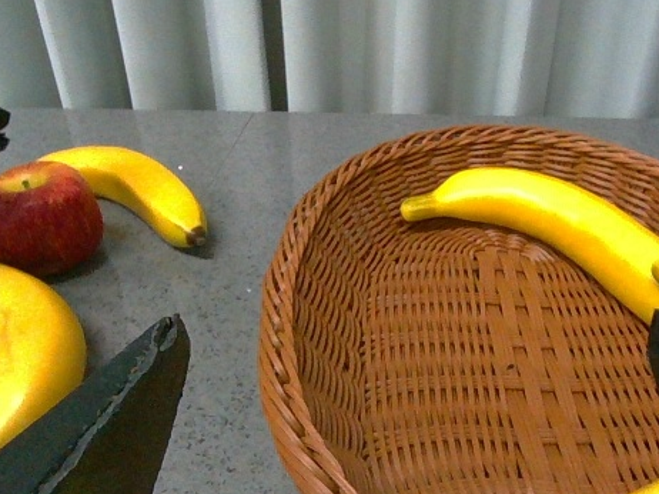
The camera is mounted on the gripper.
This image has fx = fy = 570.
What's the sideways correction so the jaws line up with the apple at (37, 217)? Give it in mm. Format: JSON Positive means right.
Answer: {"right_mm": -201}
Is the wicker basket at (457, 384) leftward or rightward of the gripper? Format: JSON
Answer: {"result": "right"}
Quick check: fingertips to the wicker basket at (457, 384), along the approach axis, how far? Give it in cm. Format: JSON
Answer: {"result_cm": 12.0}
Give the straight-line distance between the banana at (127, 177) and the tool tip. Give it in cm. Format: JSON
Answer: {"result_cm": 36.6}
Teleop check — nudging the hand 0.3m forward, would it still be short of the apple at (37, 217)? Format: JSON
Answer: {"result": false}
